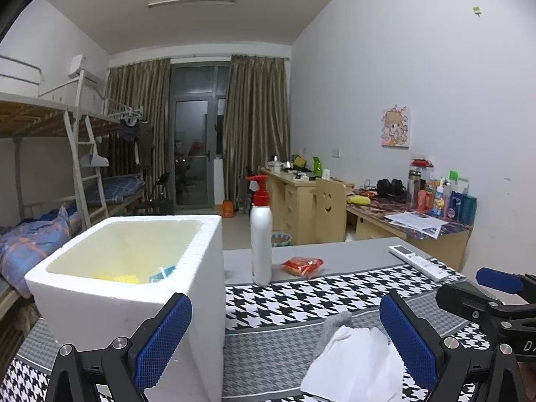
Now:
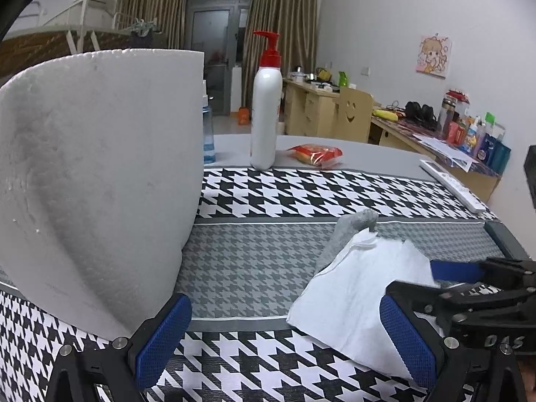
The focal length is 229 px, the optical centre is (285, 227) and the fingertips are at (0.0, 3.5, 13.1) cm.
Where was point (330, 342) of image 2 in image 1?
[329, 397]
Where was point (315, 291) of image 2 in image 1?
[314, 370]
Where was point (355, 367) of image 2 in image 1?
out of view
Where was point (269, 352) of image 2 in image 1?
out of view
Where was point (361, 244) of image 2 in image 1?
[340, 337]
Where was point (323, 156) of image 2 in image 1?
[308, 269]
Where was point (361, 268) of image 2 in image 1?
[342, 352]
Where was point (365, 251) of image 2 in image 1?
[343, 340]
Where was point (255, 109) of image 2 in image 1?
[254, 241]
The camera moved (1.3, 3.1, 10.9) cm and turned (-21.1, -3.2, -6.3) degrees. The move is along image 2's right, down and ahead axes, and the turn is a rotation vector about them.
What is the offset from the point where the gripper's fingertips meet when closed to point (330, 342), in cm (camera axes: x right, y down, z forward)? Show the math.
Same point in image 1: (329, 397)
Lens distortion: too large to triangulate
Estimated depth ≈ 13.0 cm
Right of the camera ≈ 2.9 cm
Down from the camera ≈ 7.3 cm
From the fingertips = (right, down, depth) - fingertips = (2.9, 7.3, 13.0) - (0.0, 3.5, 13.1) = (2.9, 3.8, -0.1) cm
Between the fingers? no
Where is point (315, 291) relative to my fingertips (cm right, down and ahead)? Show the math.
Same point in image 1: (314, 370)
Lens distortion: too large to triangulate
Estimated depth ≈ 15.4 cm
Right of the camera = (x - centre x) × depth / focal length = (315 - 285) × 15.4 / 229 = 2.0 cm
Down from the camera = (y - centre y) × depth / focal length = (291 - 227) × 15.4 / 229 = 4.3 cm
From the fingertips = (right, down, depth) - fingertips = (2.0, 4.3, 15.4) - (0.0, 3.5, 13.1) = (2.0, 0.8, 2.3) cm
Between the fingers? no
